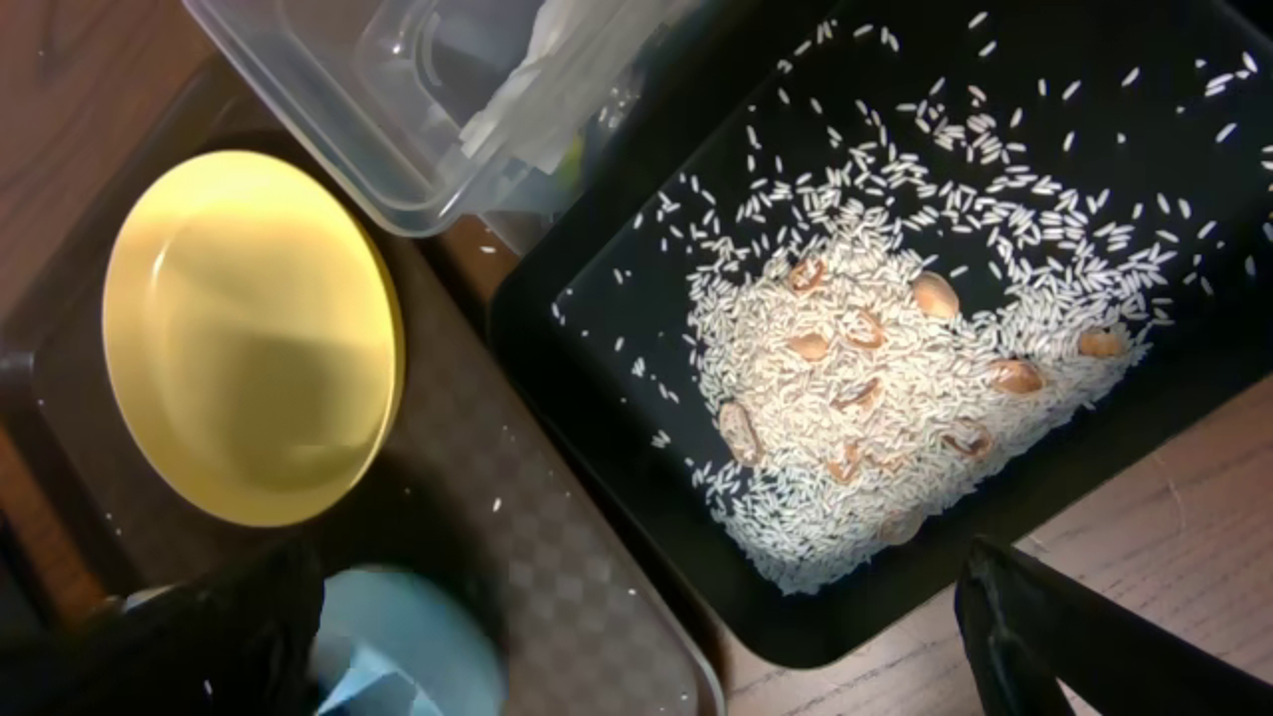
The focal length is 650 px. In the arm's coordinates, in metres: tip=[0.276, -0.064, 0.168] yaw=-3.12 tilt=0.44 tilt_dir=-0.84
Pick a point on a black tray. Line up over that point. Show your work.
Black tray: at (1214, 351)
Where the gripper would land: (758, 402)
Error right in the image ~ 0.149 m
Error up in the image ~ 0.026 m
Image right, in the arm's axes = (cos(yaw), sin(yaw)) = (cos(-3.12), sin(-3.12)) = (-1.000, -0.022)
Image up, in the arm's axes = (-sin(yaw), cos(yaw)) = (0.022, -1.000)
Move = error right * image right + error up * image up = 0.149 * (-1.000, -0.022) + 0.026 * (0.022, -1.000) = (-0.148, -0.029) m
Goal = tip + move = (0.276, -0.064) + (-0.148, -0.029) = (0.128, -0.093) m
Length of the move = sqrt((-0.148)**2 + (-0.029)**2) = 0.151 m
Lined up to begin with (within 0.02 m)? 0.151 >= 0.02, so no
